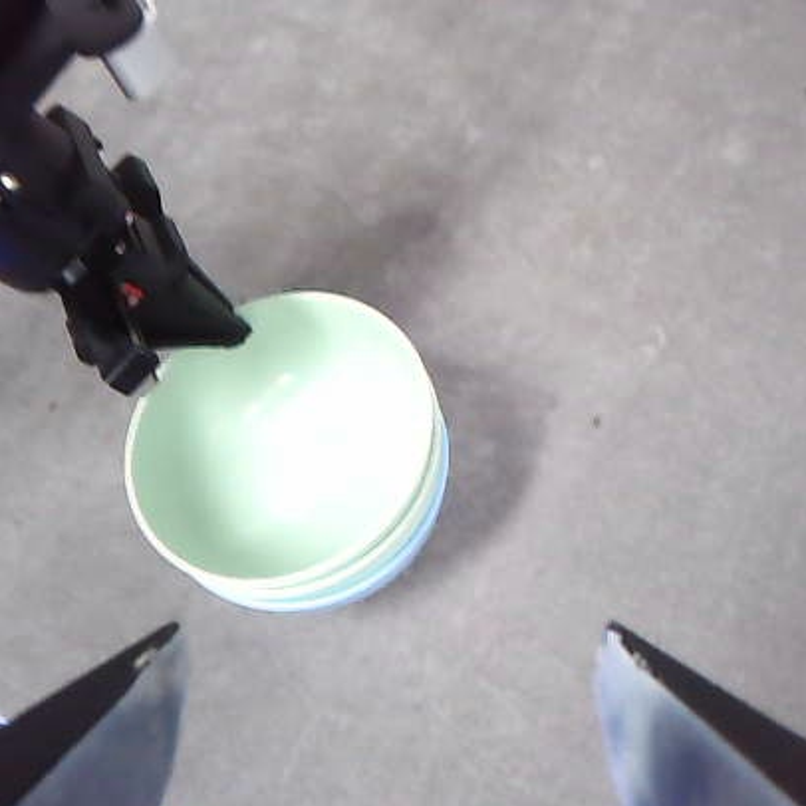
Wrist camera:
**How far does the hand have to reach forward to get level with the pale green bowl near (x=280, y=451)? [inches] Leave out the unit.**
11.3

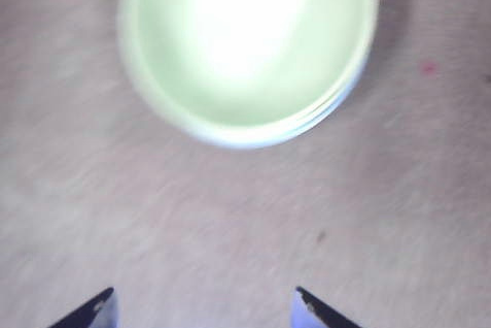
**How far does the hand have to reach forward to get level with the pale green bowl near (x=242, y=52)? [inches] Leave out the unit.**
9.3

